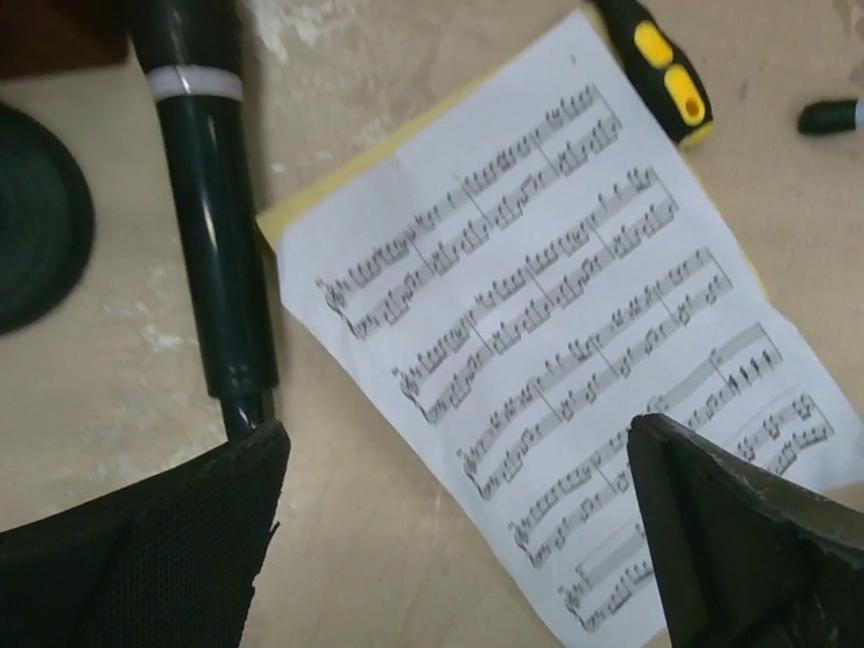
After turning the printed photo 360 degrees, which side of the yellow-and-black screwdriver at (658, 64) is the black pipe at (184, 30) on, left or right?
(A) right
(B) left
B
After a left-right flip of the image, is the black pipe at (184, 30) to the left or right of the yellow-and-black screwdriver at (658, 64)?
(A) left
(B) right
B
